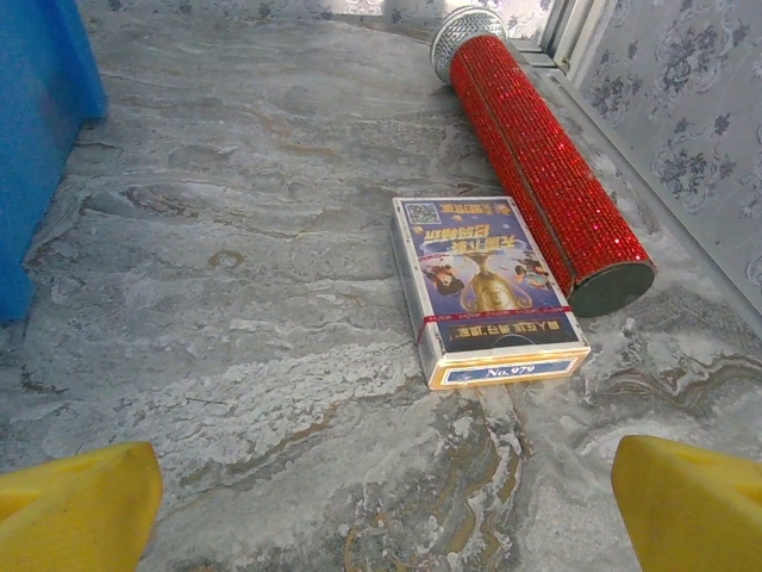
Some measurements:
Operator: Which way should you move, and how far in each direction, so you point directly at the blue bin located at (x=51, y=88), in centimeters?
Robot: Move 15.4 cm to the left and 6.4 cm up.
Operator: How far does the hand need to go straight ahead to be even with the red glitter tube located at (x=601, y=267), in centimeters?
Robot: About 9.4 cm along the axis.
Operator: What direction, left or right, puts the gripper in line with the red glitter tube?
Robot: It's right for the red glitter tube.
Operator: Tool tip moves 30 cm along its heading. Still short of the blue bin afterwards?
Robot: Nope
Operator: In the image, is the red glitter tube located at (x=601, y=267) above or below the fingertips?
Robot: In the image, the red glitter tube located at (x=601, y=267) is above the fingertips.
